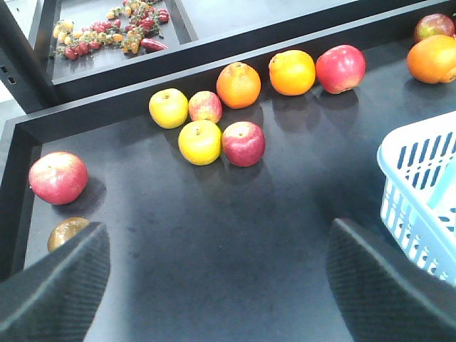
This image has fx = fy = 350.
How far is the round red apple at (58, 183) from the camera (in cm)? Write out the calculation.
Actual size ≈ 9.0 cm
Edges: (58, 152), (58, 204)
Size in the image = 204 − 152 = 52 px
Distance from the camera = focal length × actual size ÷ size in the image = 350 × 9.0 ÷ 52 = 60.6 cm
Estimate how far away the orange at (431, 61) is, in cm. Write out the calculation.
Actual size ≈ 8.9 cm
Edges: (431, 36), (431, 83)
Size in the image = 83 − 36 = 47 px
Distance from the camera = focal length × actual size ÷ size in the image = 350 × 8.9 ÷ 47 = 66.3 cm
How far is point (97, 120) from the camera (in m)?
0.777
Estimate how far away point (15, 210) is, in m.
0.635
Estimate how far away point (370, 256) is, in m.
0.093
